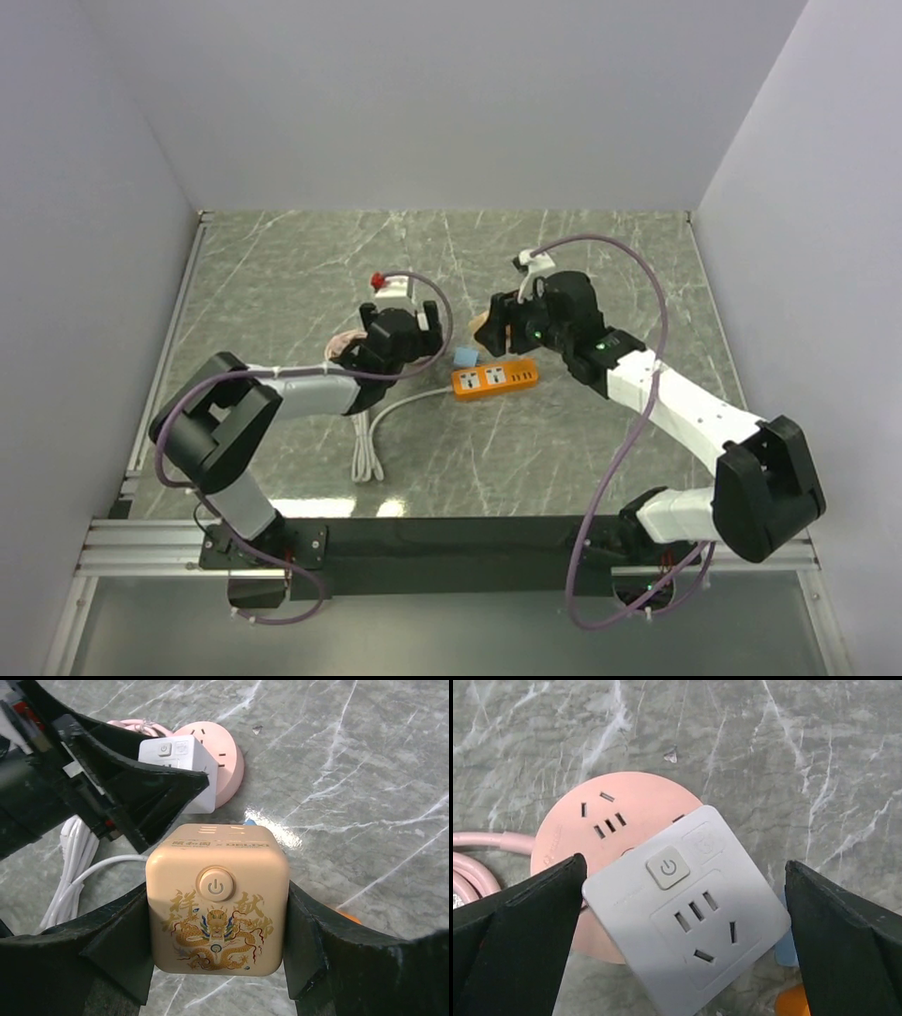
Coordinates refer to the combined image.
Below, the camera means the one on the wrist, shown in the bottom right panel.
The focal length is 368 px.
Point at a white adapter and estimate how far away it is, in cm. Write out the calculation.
Position in the image: (691, 915)
Opposite edges: (644, 842), (734, 979)
Size in pixels = sqrt((734 - 644)^2 + (979 - 842)^2) = 164 px
Actual size: about 5.7 cm
Depth = focal length * actual size / size in pixels = 368 * 5.7 / 164 = 12.8 cm
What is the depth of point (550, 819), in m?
0.18
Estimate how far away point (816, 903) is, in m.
0.11
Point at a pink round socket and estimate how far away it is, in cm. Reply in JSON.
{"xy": [602, 817], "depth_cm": 18.9}
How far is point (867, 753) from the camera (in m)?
0.28
